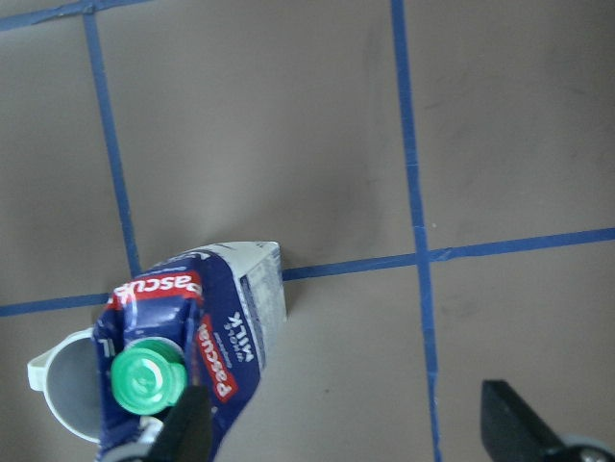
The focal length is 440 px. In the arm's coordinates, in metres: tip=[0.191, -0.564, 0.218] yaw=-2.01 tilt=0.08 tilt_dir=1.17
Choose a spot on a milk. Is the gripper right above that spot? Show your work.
Milk: at (207, 328)
Where the gripper would land: (345, 275)
Gap right in the picture ≈ -0.069 m
Gap up in the picture ≈ 0.004 m
Picture right, in the arm's axes = (cos(yaw), sin(yaw)) = (cos(-2.01), sin(-2.01)) = (-0.425, -0.905)
Picture up, in the arm's axes = (-sin(yaw), cos(yaw)) = (0.905, -0.425)
Move = gap right · picture right + gap up · picture up = -0.069 · (-0.425, -0.905) + 0.004 · (0.905, -0.425) = (0.033, 0.061) m
New position = tip + move = (0.191, -0.564) + (0.033, 0.061) = (0.224, -0.503) m
Length of the move = √(0.033² + 0.061²) = 0.069 m
Lined up (within 0.02 m)? 0.069 ≥ 0.02, so no
